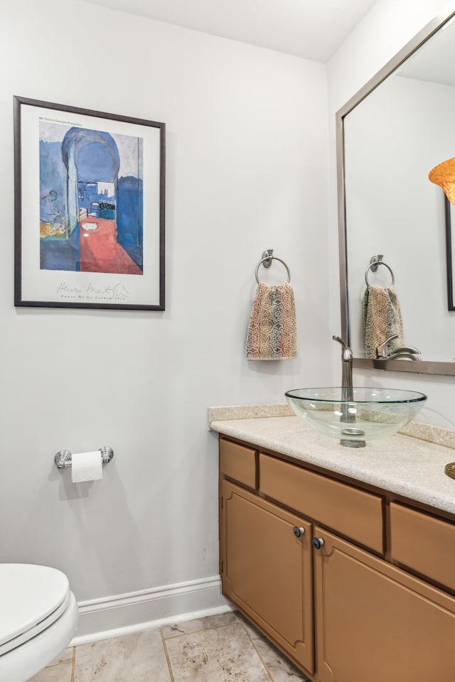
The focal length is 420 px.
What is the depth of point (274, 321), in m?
1.924
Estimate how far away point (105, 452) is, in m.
1.662
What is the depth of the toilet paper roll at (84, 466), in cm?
160.1
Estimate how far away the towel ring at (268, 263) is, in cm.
200.4
